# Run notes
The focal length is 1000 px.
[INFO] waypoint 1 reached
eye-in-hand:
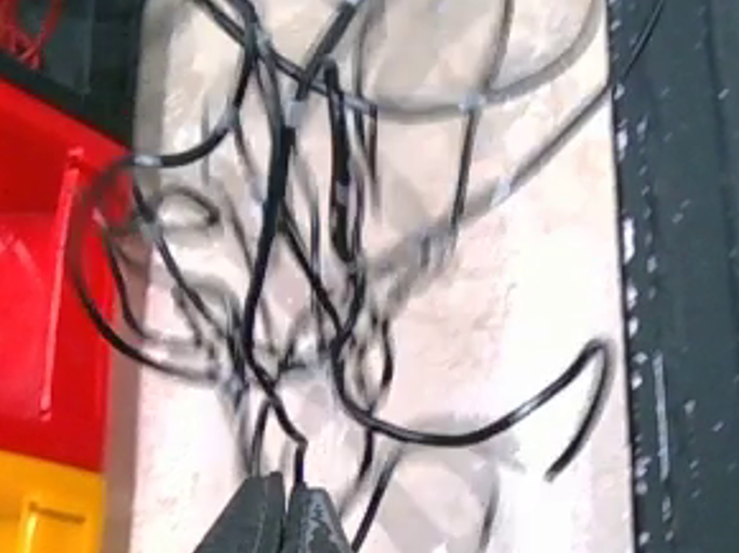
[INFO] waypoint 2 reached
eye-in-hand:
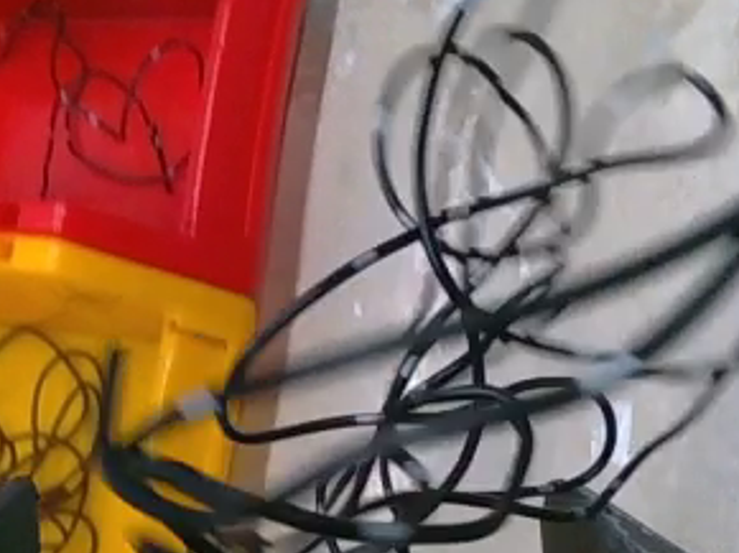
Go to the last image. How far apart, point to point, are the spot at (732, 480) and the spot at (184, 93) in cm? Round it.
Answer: I'd say 23 cm.
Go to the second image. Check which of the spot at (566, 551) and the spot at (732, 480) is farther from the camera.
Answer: The spot at (732, 480) is the farther one.
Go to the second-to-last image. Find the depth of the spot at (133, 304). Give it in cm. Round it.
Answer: Close to 38 cm.
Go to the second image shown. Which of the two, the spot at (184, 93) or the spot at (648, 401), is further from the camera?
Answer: I'd go with the spot at (184, 93).
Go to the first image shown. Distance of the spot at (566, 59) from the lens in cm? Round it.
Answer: Approximately 43 cm.
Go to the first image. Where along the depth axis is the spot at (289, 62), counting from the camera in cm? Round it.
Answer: The depth is 42 cm.
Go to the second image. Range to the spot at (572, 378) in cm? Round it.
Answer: Maybe 31 cm.
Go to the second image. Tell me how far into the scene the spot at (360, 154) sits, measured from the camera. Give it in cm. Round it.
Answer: The camera is 34 cm from the spot at (360, 154).
